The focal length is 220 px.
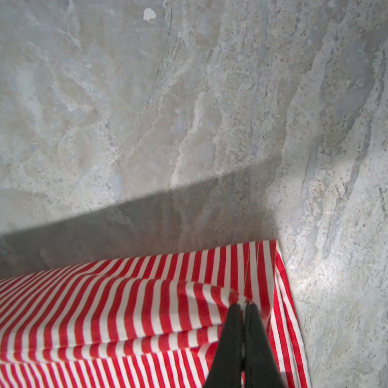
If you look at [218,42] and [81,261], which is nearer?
[218,42]

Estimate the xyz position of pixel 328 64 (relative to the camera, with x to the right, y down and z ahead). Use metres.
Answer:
(0.086, -0.078, 0.125)

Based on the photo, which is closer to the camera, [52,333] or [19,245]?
[52,333]

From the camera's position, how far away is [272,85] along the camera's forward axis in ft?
0.448

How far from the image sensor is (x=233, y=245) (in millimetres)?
156

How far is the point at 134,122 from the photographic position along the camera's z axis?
0.166 meters

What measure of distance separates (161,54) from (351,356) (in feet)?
0.831

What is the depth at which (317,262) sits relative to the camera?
147mm

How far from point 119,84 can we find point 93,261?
12.9 cm

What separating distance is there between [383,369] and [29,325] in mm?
256

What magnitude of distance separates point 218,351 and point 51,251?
0.182 metres

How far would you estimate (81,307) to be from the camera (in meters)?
0.157

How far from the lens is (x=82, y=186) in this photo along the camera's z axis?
0.186m

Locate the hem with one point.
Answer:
(273,269)

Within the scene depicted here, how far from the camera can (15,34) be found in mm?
178

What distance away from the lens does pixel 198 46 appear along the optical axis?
0.146 meters

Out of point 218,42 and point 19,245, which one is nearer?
point 218,42

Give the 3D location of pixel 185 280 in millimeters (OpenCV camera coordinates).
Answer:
(-4, 52, 146)
